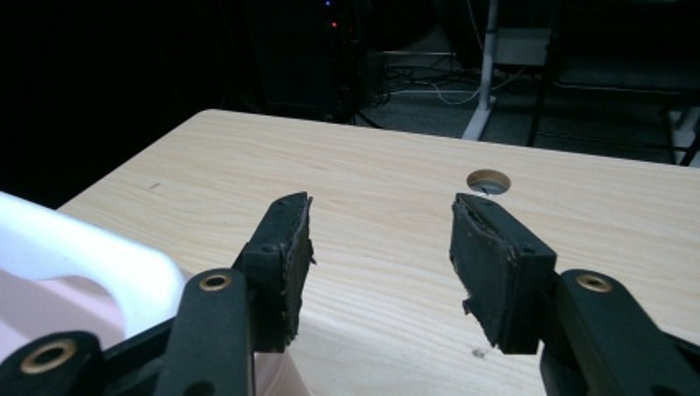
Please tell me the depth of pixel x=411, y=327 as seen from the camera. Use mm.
303 mm
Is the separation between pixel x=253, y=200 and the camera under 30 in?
Yes
